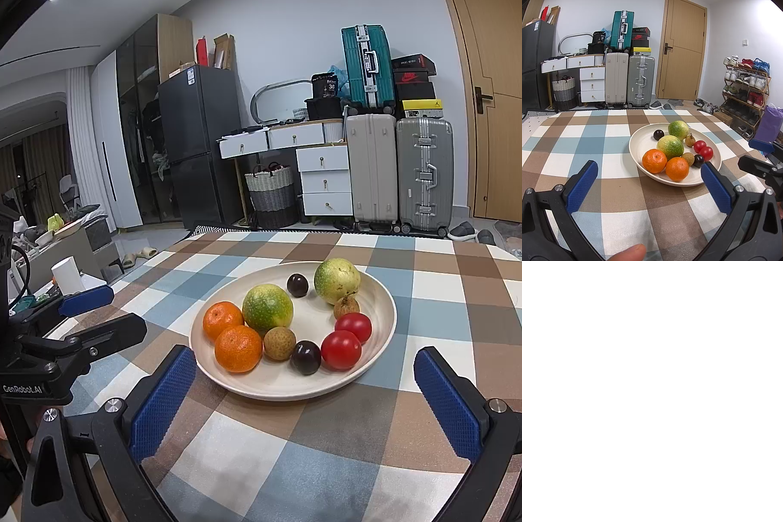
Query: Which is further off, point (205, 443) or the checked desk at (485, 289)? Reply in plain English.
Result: Farther: the checked desk at (485, 289)
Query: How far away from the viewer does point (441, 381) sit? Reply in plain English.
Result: Around 0.070 metres.
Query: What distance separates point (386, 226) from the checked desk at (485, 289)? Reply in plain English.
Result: Roughly 1.449 metres in a straight line.
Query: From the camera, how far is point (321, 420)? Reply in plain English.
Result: It's 0.159 metres away.
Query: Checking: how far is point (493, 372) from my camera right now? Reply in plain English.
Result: I'd estimate 0.139 metres.
